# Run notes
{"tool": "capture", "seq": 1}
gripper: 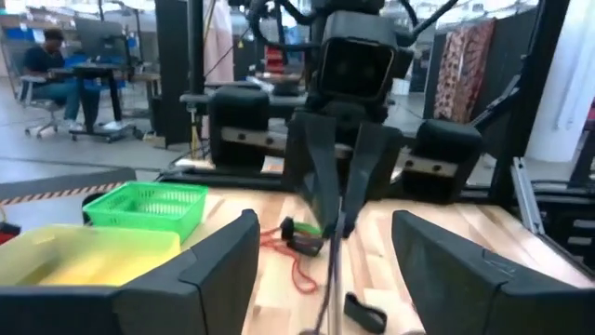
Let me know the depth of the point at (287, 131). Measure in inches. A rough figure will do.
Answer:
8
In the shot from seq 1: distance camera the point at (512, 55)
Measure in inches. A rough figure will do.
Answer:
129
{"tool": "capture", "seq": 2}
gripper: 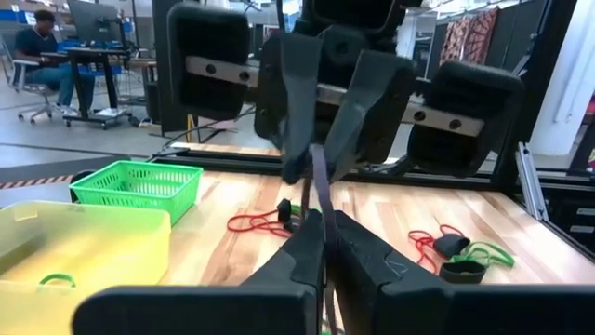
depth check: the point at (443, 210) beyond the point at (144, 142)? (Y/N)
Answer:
N
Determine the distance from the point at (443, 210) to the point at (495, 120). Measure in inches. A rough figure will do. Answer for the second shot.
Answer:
16
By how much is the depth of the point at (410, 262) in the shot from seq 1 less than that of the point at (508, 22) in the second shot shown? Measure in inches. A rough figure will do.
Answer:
126
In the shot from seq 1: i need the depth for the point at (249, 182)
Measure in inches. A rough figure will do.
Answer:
26
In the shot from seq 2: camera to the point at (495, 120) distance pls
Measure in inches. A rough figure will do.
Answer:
6
